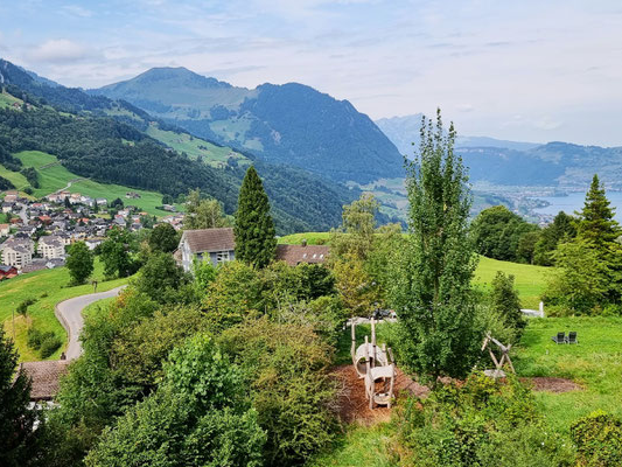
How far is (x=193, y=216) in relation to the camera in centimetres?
7866

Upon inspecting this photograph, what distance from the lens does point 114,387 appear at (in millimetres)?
25147

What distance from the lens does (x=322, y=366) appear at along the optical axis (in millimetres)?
24516

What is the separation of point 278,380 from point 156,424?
6.48 meters

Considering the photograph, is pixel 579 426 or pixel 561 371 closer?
pixel 579 426

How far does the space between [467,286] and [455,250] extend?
1.22 m

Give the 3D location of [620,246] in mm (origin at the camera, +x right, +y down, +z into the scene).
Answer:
(21824, 965, 36843)

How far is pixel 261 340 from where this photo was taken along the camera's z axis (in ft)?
81.5

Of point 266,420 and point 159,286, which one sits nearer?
point 266,420

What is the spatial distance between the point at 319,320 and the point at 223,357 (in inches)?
309

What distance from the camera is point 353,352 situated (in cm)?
2603

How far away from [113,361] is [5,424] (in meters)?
8.63

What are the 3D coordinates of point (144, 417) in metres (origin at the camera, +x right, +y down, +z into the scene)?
(-5.65, 6.20, 16.51)

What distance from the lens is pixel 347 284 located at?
34907 mm

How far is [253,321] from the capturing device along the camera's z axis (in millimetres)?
27461

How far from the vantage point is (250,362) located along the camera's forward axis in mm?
23999

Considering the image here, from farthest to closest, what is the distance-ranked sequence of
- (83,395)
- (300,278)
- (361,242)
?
1. (361,242)
2. (300,278)
3. (83,395)

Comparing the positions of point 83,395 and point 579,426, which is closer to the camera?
point 579,426

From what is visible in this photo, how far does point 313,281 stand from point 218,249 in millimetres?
29625

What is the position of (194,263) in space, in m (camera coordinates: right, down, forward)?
(-10.84, 2.76, 45.50)

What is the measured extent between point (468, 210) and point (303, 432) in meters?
11.1

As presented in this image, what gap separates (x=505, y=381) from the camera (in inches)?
824

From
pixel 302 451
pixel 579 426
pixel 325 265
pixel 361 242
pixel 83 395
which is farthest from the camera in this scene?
pixel 361 242
